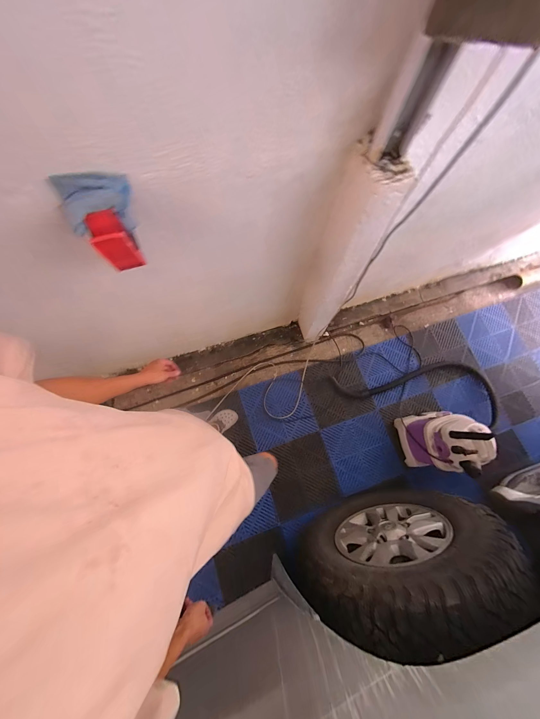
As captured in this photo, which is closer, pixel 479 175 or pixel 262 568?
pixel 479 175

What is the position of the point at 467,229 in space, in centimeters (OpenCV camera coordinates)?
(94.7, -62.5, 118.6)

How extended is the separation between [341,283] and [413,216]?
15.68 inches

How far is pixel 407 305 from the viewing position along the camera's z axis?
66.29 inches

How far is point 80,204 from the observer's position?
49.9 cm

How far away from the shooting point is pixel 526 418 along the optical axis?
155.3cm

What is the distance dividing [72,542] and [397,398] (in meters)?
1.691

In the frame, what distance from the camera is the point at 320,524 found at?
1245mm

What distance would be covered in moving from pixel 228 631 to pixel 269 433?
0.833 m

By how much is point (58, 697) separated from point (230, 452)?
47.4 cm

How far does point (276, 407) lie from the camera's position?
1.522m

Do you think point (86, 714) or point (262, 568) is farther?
point (262, 568)

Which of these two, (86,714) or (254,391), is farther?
(254,391)

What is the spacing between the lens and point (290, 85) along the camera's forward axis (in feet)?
1.568

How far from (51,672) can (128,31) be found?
692 mm

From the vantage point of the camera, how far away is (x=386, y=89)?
1.683 ft

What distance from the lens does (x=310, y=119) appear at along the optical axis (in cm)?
54.1

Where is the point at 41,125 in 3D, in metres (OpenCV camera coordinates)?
(-0.382, -0.392, 0.413)

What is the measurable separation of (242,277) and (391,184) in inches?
26.26

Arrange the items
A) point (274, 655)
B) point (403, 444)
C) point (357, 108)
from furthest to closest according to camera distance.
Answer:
point (403, 444)
point (274, 655)
point (357, 108)

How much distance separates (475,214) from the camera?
1.101 m

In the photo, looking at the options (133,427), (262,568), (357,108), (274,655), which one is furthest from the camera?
(262,568)

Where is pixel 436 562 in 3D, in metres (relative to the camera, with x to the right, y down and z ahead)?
(0.525, 0.639, 0.779)
